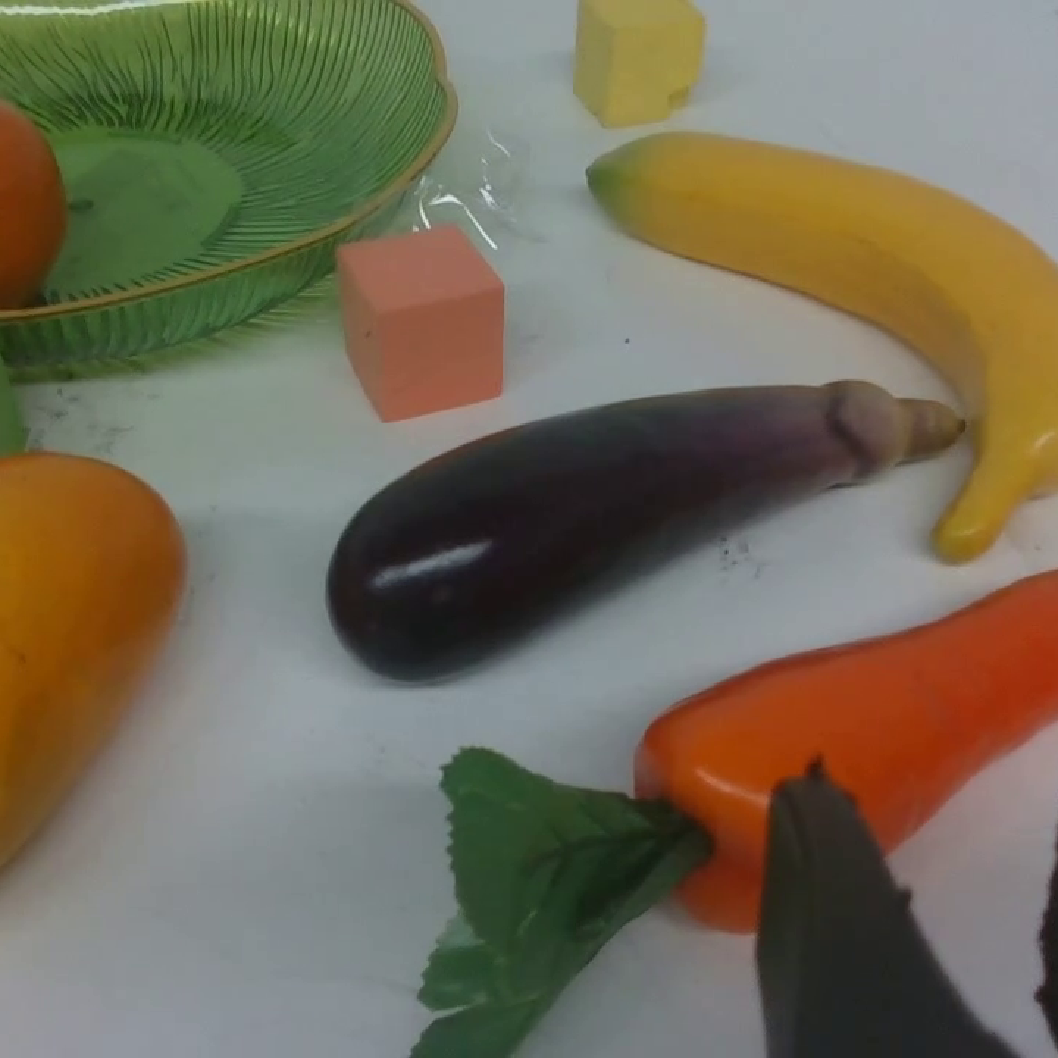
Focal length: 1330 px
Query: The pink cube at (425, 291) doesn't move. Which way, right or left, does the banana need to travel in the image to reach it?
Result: left
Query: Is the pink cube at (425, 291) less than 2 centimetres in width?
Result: no
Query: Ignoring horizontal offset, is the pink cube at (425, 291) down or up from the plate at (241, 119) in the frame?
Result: down
